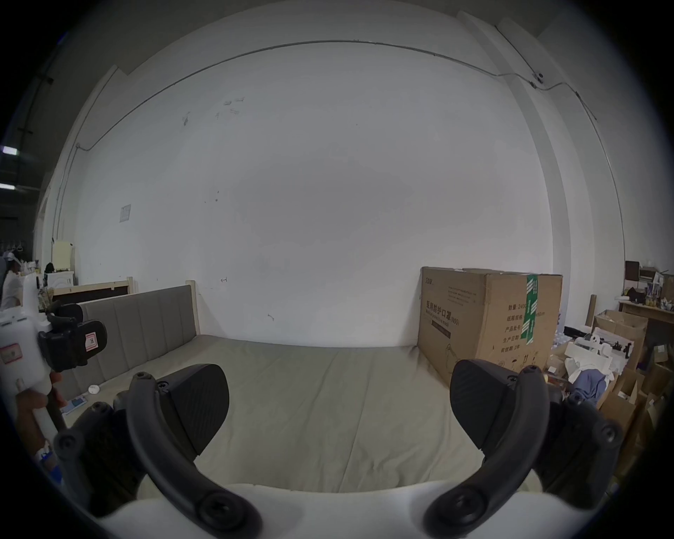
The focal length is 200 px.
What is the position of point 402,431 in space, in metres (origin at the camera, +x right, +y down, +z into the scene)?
(0.203, 0.500, 0.466)

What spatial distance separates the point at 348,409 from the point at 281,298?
2.537ft

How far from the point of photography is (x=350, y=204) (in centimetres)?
114.7

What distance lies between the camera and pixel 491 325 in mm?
540

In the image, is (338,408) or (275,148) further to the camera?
(275,148)

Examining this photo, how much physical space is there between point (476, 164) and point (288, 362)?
1.767m

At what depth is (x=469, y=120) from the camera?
1.054 metres

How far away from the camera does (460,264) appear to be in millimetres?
1131

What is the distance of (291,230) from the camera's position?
116.7 cm

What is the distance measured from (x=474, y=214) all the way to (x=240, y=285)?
5.305 feet

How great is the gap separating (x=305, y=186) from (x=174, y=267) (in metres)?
1.161

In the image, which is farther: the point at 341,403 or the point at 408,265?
the point at 408,265

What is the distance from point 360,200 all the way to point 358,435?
44.83 inches

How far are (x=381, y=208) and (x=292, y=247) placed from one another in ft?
1.911

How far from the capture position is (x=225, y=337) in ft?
3.967

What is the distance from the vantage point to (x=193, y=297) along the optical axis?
3.836ft

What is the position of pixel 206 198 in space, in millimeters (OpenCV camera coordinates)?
(-928, -511, 1177)

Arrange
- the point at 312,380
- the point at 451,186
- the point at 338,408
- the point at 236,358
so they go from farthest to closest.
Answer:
the point at 451,186, the point at 236,358, the point at 312,380, the point at 338,408

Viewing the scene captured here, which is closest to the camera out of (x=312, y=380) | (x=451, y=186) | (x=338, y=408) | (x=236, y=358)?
(x=338, y=408)

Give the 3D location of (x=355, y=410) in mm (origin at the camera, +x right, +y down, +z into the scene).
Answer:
(64, 493, 586)

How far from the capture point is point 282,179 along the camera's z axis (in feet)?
3.791

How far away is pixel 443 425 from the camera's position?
0.456 metres
